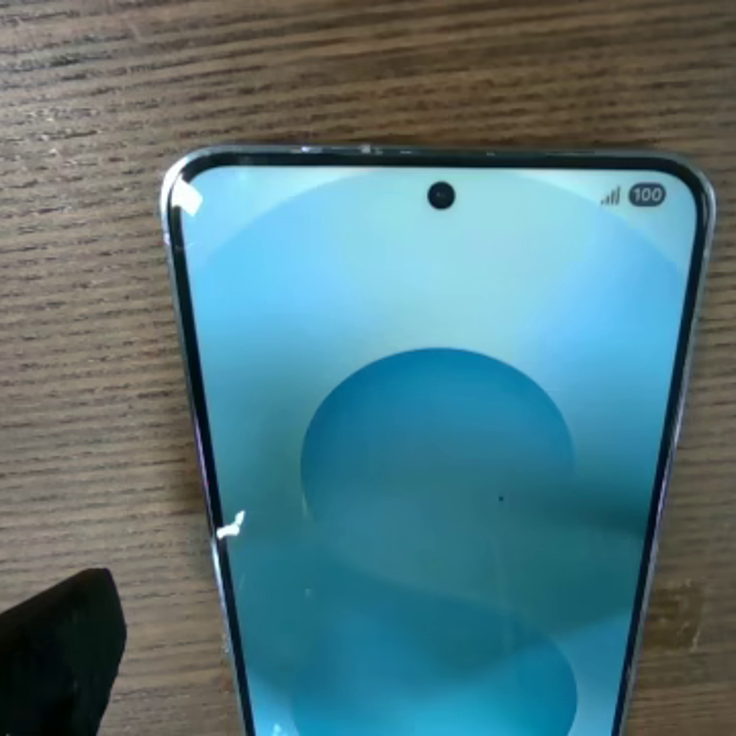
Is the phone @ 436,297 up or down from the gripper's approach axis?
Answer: Up
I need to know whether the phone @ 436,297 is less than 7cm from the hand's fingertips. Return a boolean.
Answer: True
